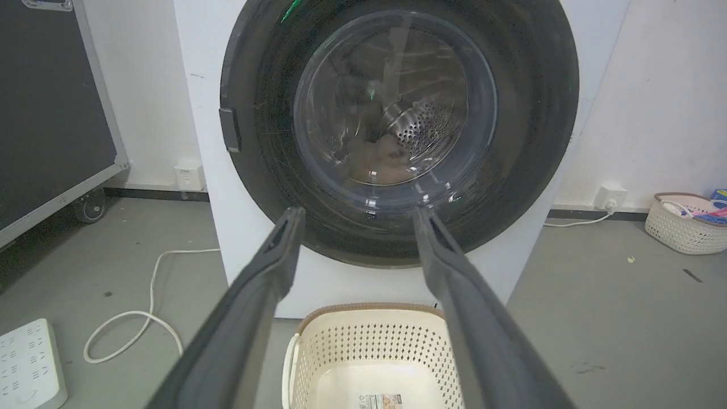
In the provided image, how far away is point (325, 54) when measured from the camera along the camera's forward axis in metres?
0.397

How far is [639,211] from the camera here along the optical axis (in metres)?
1.132

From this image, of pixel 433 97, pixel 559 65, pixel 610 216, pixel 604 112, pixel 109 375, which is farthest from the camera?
pixel 610 216

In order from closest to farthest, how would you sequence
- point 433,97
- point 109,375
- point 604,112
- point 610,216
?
point 433,97, point 109,375, point 604,112, point 610,216

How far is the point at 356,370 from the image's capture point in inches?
22.31

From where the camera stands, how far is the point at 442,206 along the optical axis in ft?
1.548

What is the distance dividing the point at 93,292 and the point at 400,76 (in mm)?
929

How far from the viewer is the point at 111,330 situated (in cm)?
61.0

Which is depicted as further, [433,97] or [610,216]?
[610,216]

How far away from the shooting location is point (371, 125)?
0.471 meters

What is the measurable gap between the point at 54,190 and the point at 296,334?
0.884 metres

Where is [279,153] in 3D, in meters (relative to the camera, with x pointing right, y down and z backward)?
(-0.130, -0.069, -0.435)

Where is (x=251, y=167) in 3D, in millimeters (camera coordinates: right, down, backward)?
(-171, -46, -427)

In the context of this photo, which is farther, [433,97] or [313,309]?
[313,309]

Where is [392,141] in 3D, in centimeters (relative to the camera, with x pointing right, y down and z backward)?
(5.2, -9.8, -48.3)

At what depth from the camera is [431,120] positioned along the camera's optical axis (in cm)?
46.0

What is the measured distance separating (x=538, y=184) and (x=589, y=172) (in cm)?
89.3

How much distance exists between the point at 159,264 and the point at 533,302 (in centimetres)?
108.3

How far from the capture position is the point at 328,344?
54.7 centimetres

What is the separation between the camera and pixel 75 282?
0.725 m

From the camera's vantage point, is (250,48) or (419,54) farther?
(419,54)

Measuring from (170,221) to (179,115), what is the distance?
1.267 ft

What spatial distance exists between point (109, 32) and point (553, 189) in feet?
4.287
